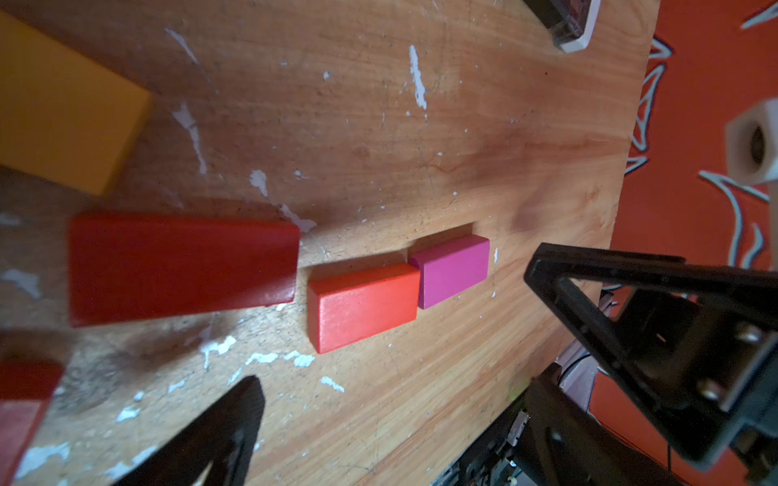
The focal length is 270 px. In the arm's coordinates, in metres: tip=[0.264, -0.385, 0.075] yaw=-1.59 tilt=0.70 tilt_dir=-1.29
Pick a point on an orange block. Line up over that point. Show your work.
Orange block: pixel (360, 304)
Where the gripper would land: (338, 332)
Error right in the picture ≈ 0.013 m
Error up in the picture ≈ 0.009 m
Picture right, in the arm's axes = (cos(yaw), sin(yaw)) = (cos(-1.59), sin(-1.59)) = (-0.019, -1.000)
Picture up, in the arm's axes = (-sin(yaw), cos(yaw)) = (1.000, -0.019)
Move = error right · picture right + error up · picture up = 0.013 · (-0.019, -1.000) + 0.009 · (1.000, -0.019) = (0.009, -0.013) m
Target = tip + move = (0.264, -0.385) + (0.009, -0.013) = (0.273, -0.398) m
Length of the move = √(0.009² + (-0.013)²) = 0.016 m
Lined up before moving (within 0.02 m)? 0.016 < 0.02, so yes
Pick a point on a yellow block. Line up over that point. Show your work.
Yellow block: pixel (74, 112)
Where the gripper would land: (338, 332)
Error right in the picture ≈ -0.064 m
Error up in the picture ≈ 0.084 m
Picture right, in the arm's axes = (cos(yaw), sin(yaw)) = (cos(-1.59), sin(-1.59)) = (-0.019, -1.000)
Picture up, in the arm's axes = (-sin(yaw), cos(yaw)) = (1.000, -0.019)
Move = error right · picture right + error up · picture up = -0.064 · (-0.019, -1.000) + 0.084 · (1.000, -0.019) = (0.085, 0.062) m
Target = tip + move = (0.264, -0.385) + (0.085, 0.062) = (0.349, -0.323) m
Length of the move = √(0.085² + 0.062²) = 0.105 m
Lined up before moving (within 0.02 m)? 0.105 ≥ 0.02, so no
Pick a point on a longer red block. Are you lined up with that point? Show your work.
Longer red block: pixel (152, 265)
Where the gripper would land: (338, 332)
Error right in the picture ≈ -0.057 m
Error up in the picture ≈ 0.045 m
Picture right, in the arm's axes = (cos(yaw), sin(yaw)) = (cos(-1.59), sin(-1.59)) = (-0.019, -1.000)
Picture up, in the arm's axes = (-sin(yaw), cos(yaw)) = (1.000, -0.019)
Move = error right · picture right + error up · picture up = -0.057 · (-0.019, -1.000) + 0.045 · (1.000, -0.019) = (0.046, 0.056) m
Target = tip + move = (0.264, -0.385) + (0.046, 0.056) = (0.310, -0.329) m
Length of the move = √(0.046² + 0.056²) = 0.072 m
Lined up (within 0.02 m)? 0.072 ≥ 0.02, so no
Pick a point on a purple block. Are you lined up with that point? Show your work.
Purple block: pixel (452, 265)
Where the gripper would land: (338, 332)
Error right in the picture ≈ 0.075 m
Error up in the picture ≈ 0.013 m
Picture right, in the arm's axes = (cos(yaw), sin(yaw)) = (cos(-1.59), sin(-1.59)) = (-0.019, -1.000)
Picture up, in the arm's axes = (-sin(yaw), cos(yaw)) = (1.000, -0.019)
Move = error right · picture right + error up · picture up = 0.075 · (-0.019, -1.000) + 0.013 · (1.000, -0.019) = (0.012, -0.075) m
Target = tip + move = (0.264, -0.385) + (0.012, -0.075) = (0.276, -0.460) m
Length of the move = √(0.012² + (-0.075)²) = 0.076 m
Lined up (within 0.02 m)? 0.076 ≥ 0.02, so no
